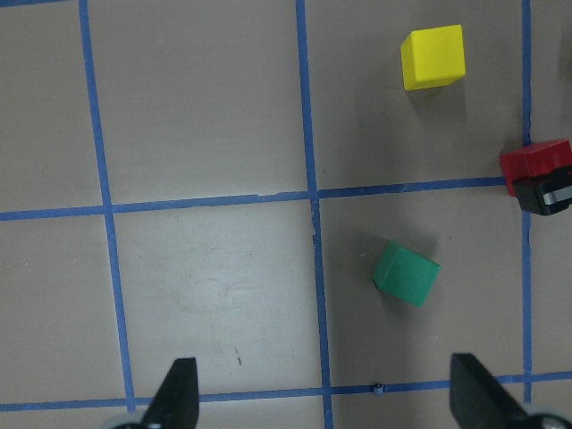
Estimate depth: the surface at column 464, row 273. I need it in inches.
approximately 18.9 inches
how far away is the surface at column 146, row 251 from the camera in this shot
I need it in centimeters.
approximately 48.5 centimeters
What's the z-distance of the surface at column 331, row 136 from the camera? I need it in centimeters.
approximately 46.6 centimeters
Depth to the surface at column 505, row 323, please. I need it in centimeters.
approximately 48.7 centimeters
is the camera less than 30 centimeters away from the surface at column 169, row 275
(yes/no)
no
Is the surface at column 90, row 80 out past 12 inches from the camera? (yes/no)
yes
